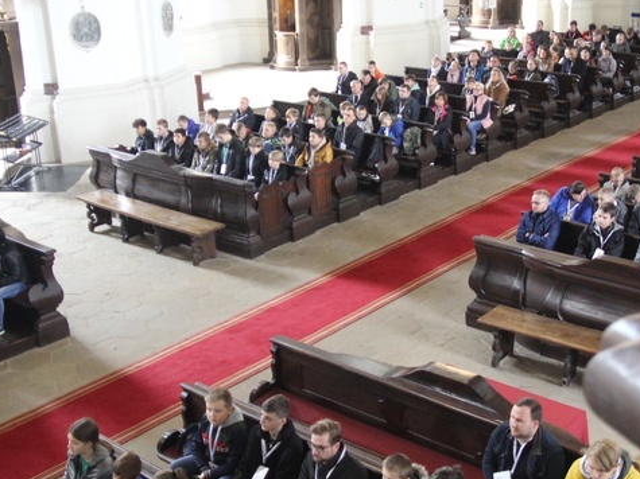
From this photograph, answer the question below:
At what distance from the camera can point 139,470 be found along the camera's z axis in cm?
539

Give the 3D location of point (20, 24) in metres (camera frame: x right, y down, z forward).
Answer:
(-4.55, -3.27, 14.75)

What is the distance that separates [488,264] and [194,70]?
603 inches

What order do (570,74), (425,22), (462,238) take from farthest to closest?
1. (425,22)
2. (570,74)
3. (462,238)

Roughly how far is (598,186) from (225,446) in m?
7.44

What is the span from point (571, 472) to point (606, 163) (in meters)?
9.76

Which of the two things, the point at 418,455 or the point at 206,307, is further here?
the point at 206,307

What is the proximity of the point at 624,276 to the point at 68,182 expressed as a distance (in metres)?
9.25

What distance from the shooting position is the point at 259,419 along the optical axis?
6035 mm

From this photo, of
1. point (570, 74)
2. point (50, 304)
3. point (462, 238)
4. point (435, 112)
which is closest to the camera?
point (50, 304)

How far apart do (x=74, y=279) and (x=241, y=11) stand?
1424 centimetres

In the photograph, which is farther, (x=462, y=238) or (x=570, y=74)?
(x=570, y=74)

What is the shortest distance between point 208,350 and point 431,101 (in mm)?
6918

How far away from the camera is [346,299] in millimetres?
9547

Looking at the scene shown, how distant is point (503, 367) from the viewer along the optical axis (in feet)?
26.4

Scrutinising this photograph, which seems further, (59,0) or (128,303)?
(59,0)

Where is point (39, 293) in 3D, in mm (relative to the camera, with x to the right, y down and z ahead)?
(-2590, 508, 8887)

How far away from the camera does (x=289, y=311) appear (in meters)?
9.34

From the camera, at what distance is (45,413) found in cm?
779

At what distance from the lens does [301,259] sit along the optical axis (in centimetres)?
1074

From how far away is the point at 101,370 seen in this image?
27.6 feet

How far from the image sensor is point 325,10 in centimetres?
2214

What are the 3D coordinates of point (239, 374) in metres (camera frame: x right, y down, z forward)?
(-0.69, 1.16, 8.14)
